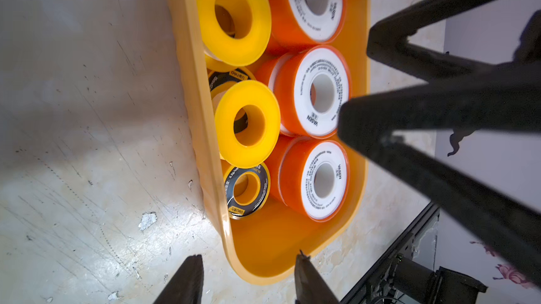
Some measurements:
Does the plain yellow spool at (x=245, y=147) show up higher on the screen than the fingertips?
Yes.
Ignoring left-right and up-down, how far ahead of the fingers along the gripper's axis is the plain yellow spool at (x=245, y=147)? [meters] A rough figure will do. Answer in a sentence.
Along the gripper's pointing direction, the plain yellow spool at (x=245, y=147) lies ahead of the fingertips by 0.07 m.
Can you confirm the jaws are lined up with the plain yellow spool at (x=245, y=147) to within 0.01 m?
no
